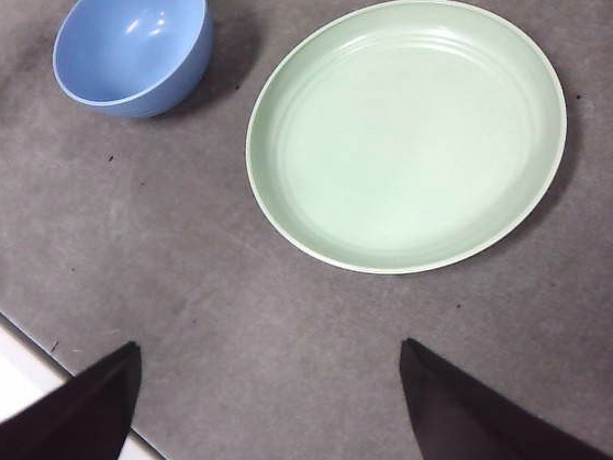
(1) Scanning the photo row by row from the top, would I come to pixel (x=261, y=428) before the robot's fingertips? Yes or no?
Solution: no
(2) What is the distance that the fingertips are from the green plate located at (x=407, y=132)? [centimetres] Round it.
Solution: 26
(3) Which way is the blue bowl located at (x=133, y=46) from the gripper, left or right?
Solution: left
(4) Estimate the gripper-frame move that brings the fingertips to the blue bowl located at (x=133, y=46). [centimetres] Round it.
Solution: 12 to the left, 7 up and 37 forward
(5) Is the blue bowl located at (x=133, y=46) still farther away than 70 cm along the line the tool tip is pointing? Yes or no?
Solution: no
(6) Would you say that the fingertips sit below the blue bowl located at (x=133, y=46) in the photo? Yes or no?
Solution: yes
